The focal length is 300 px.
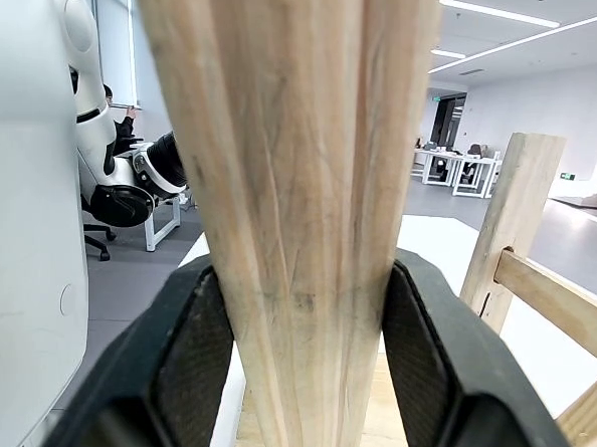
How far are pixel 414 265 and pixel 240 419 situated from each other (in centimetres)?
23.8

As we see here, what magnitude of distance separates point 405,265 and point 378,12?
0.054 meters

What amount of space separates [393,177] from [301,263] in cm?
2.7

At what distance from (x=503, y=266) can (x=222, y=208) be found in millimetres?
238

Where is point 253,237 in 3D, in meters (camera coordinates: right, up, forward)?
(-0.010, -0.003, 0.067)

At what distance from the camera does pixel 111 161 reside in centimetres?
38.6

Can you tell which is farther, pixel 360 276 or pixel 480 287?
pixel 480 287

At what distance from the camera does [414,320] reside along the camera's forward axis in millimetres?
67

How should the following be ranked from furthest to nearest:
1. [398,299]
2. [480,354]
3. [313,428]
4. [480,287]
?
[480,287]
[313,428]
[398,299]
[480,354]

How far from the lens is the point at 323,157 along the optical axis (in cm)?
6.2

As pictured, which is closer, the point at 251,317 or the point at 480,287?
the point at 251,317

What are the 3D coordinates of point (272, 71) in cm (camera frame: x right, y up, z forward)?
(-0.5, 2.7, 5.6)

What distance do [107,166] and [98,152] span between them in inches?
0.72

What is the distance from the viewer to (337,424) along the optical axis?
10.6 centimetres

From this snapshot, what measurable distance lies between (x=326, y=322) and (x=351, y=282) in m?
0.013

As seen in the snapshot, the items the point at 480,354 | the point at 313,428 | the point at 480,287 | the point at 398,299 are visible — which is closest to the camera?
the point at 480,354

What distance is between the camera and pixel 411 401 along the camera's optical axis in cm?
6.8

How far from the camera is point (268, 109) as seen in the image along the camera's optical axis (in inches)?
2.33

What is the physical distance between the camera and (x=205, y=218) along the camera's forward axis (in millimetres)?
66

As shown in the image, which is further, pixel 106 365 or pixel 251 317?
pixel 251 317

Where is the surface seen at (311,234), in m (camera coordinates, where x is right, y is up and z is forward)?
(0.003, -0.002, 0.065)

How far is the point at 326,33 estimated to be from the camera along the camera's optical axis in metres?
0.055

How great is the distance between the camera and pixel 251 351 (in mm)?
86
